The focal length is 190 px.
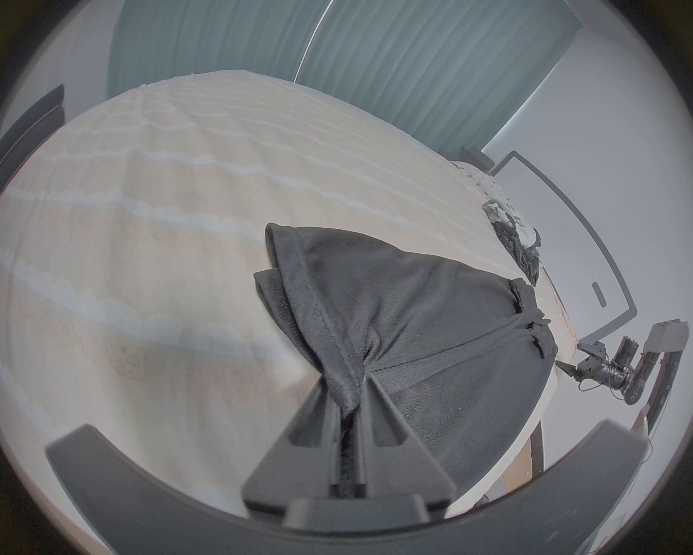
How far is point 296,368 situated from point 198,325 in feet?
0.18

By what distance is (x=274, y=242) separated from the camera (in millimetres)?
114

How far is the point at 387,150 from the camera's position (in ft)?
1.37

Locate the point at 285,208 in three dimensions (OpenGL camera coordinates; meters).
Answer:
(-0.050, 0.057, -0.147)

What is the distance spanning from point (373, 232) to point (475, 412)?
188 mm

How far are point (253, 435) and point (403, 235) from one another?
21.7 centimetres

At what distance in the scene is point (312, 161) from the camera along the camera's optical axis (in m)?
0.21

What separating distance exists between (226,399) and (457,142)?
2146mm

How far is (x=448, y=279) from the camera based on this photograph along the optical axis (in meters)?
0.18

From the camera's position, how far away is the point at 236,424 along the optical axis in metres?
0.06

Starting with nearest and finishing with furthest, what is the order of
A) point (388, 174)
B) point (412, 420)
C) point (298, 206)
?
point (412, 420) → point (298, 206) → point (388, 174)

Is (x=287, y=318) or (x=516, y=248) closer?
(x=287, y=318)

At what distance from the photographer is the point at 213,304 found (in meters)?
0.09

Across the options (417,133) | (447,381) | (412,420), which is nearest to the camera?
(412,420)

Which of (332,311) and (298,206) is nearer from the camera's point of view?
(332,311)

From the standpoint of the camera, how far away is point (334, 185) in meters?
0.20

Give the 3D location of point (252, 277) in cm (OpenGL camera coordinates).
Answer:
(-5.5, 0.0, -10.4)

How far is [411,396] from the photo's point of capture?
0.337 feet

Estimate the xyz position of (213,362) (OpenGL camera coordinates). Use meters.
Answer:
(-0.062, -0.040, -0.072)

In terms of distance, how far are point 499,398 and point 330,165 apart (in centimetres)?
33.4

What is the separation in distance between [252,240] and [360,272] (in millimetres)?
79

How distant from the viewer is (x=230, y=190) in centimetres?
13.1

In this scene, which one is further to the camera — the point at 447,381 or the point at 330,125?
the point at 330,125
